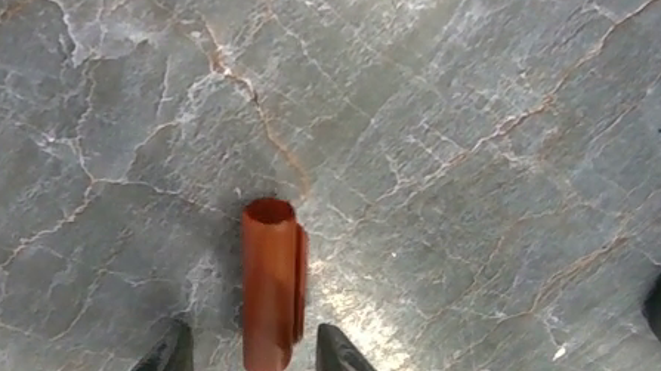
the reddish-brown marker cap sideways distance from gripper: 0.5 cm to the right
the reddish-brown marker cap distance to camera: 13.1 cm
